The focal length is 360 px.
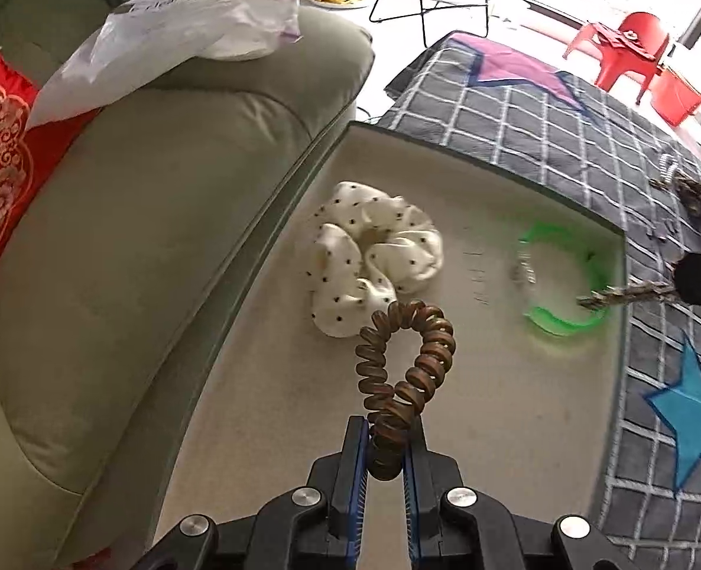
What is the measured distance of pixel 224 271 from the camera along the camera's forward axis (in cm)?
42.3

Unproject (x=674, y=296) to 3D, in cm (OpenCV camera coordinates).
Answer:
(12.0, -0.1, 9.6)

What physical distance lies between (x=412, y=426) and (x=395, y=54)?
5.226 feet

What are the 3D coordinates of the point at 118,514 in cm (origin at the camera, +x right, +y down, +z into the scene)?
(-30.3, 27.0, 32.1)

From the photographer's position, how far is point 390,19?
148.2cm

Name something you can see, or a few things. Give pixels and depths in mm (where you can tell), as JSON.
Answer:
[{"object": "brown spiral coil hair tie", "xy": [403, 369]}, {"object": "beige tray", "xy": [275, 402], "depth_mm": 186}]

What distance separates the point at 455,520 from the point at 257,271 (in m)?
0.155

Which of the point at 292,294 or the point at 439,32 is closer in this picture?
the point at 292,294

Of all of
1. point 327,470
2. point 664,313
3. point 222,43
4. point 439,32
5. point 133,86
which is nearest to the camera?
point 327,470

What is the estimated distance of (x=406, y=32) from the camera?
142.3cm

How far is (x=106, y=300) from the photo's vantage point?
1.072ft

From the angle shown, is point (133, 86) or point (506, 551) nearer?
point (506, 551)

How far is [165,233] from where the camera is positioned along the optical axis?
0.360 meters

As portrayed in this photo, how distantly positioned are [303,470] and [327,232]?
0.121 metres

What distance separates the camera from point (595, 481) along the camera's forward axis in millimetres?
140

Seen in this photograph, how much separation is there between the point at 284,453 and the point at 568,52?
7.432 feet

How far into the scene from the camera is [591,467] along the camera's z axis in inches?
5.83

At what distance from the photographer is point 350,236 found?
0.638 ft
